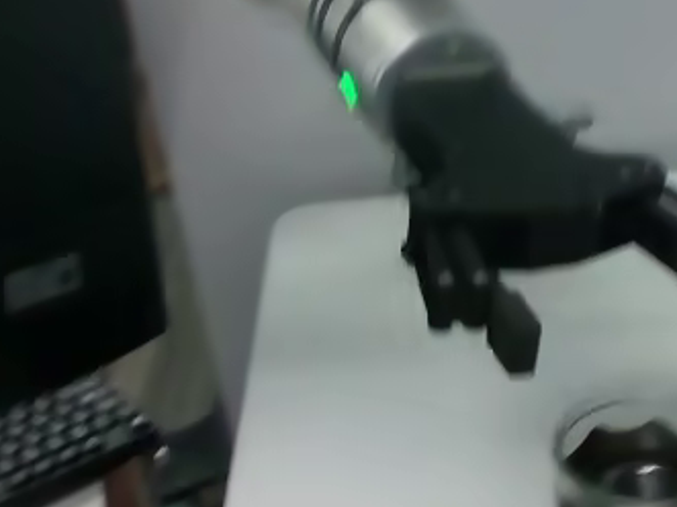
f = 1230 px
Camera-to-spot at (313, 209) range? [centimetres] Roughly 82.3 cm.
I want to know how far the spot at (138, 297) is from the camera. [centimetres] Roughly 88.8 cm.
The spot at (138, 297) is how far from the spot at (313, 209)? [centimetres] Roughly 15.3 cm.
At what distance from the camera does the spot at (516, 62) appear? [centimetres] Roughly 81.9 cm.
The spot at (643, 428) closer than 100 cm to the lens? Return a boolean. True
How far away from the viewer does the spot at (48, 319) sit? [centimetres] Roughly 83.9 cm.
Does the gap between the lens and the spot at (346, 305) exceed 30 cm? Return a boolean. True
